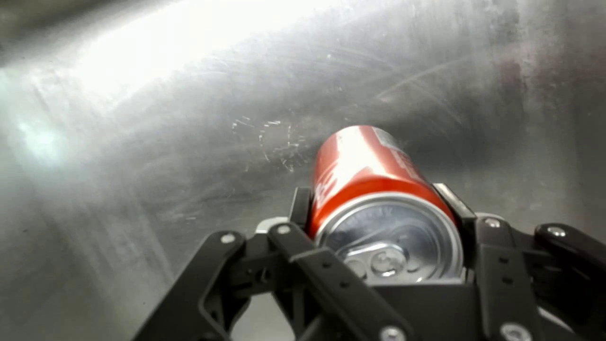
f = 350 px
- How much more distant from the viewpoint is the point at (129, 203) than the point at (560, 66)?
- How much farther the point at (129, 203) is than the point at (560, 66) from the camera: 54 mm.
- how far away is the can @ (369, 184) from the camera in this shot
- Measured from the camera, the can @ (369, 184) is 133 mm away.
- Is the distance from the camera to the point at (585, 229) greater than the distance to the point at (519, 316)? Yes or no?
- Yes.
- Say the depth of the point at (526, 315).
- The z-distance from the camera to the point at (526, 315) is 74 mm.
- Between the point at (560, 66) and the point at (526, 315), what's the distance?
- Straight-line distance, the point at (560, 66) to the point at (526, 315): 210 mm.
